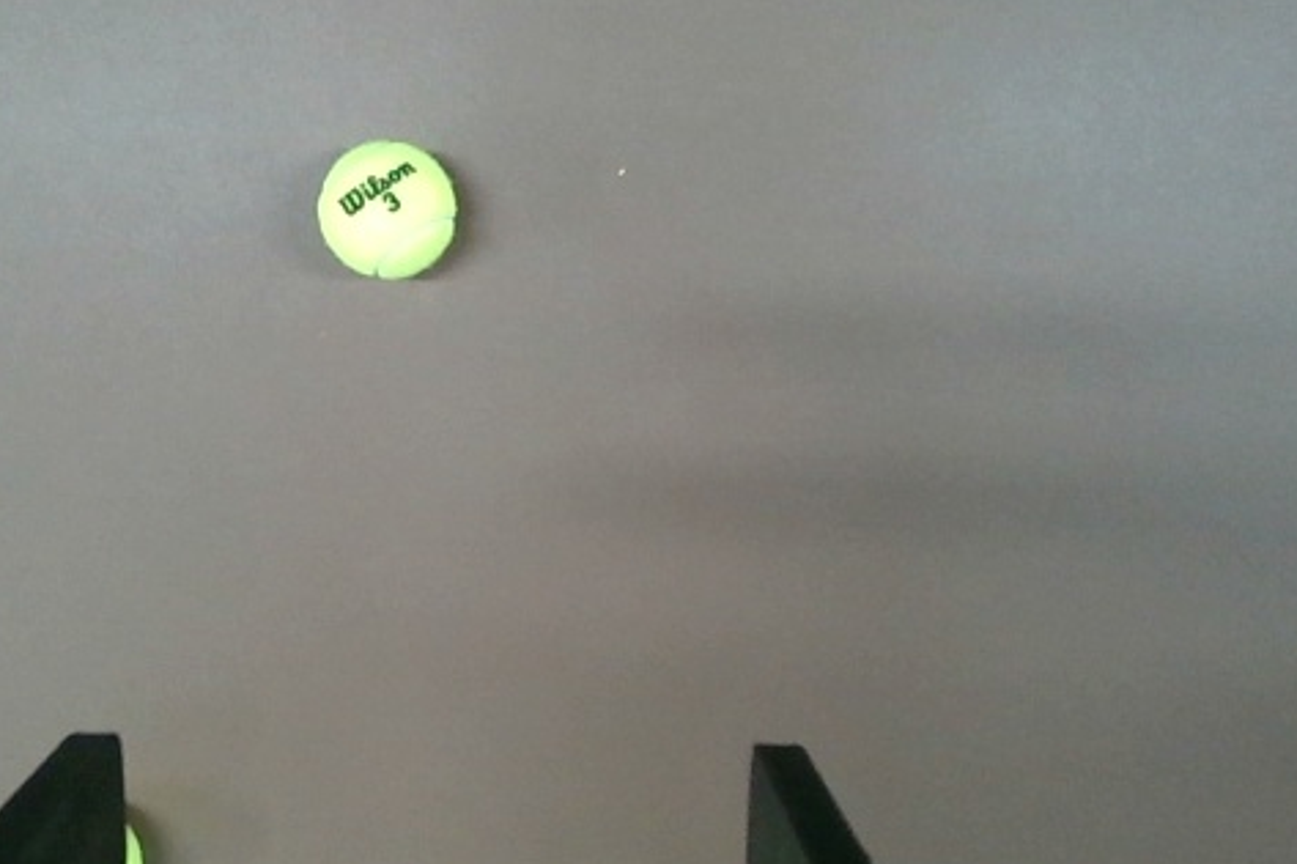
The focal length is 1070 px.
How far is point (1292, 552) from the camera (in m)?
0.591
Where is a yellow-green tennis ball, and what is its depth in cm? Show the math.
Pixel: (390, 209)
Opposite edges: (319, 209), (456, 209)
Size in pixels = 456 - 319 = 137 px
Actual size ~ 6.7 cm
Depth = focal length * actual size / size in pixels = 1070 * 6.7 / 137 = 52.3 cm
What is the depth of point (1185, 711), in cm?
61.0
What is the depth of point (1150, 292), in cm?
56.8
